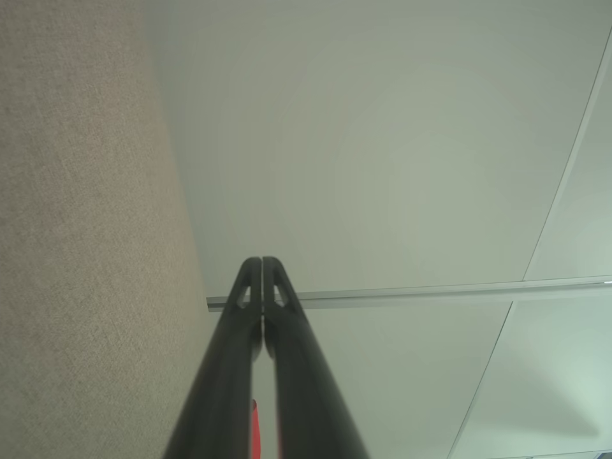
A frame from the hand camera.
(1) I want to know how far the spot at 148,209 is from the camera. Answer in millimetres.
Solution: Around 312 millimeters.
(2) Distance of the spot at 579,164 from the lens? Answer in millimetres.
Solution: Close to 800 millimeters.
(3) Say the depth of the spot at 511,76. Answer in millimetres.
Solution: The depth is 706 millimeters.
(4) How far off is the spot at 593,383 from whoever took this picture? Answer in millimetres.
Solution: Approximately 1140 millimeters.
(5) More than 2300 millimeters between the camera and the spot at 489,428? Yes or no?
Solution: no
